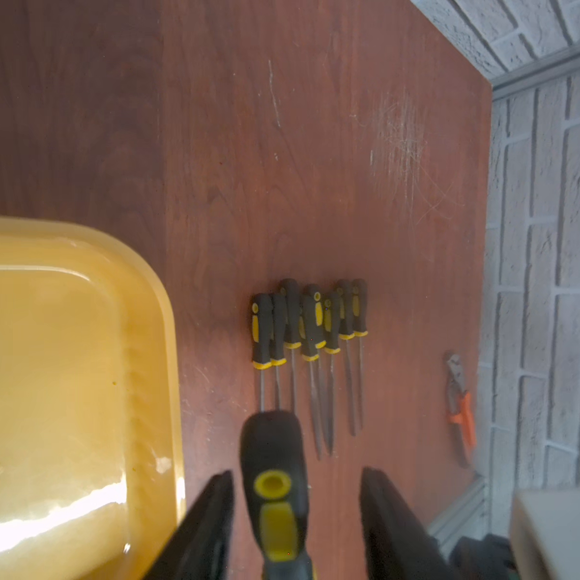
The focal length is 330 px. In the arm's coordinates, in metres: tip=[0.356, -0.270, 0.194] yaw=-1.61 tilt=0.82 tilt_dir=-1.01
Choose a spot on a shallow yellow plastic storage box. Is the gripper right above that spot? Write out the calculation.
Shallow yellow plastic storage box: pixel (60, 413)
Where the gripper would land: (167, 387)
Offset right in the picture ≈ -0.043 m
Offset up in the picture ≈ -0.022 m
Picture right, in the arm's axes = (cos(yaw), sin(yaw)) = (cos(-1.61), sin(-1.61)) = (-0.039, -0.999)
Picture up, in the arm's axes = (-sin(yaw), cos(yaw)) = (0.999, -0.039)
Move = offset right * picture right + offset up * picture up = -0.043 * (-0.039, -0.999) + (-0.022) * (0.999, -0.039) = (-0.020, 0.044) m
Goal = tip + move = (0.356, -0.270) + (-0.020, 0.044) = (0.336, -0.226) m
Distance to move = sqrt((-0.020)^2 + 0.044^2) = 0.048 m
Lined up (within 0.02 m)? 0.048 >= 0.02, so no
